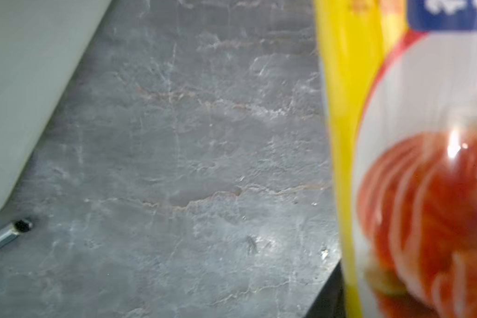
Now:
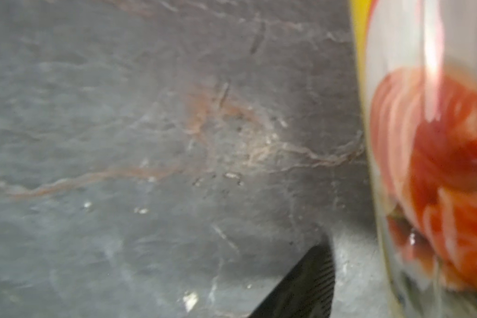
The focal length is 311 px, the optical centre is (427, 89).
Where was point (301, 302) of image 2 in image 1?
on the gripper
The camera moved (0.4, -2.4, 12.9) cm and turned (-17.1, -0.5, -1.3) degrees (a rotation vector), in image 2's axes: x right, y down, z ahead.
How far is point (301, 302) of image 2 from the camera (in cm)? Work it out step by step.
Same point in image 1: it moves with the camera, so can't triangulate
Depth ≈ 7.6 cm
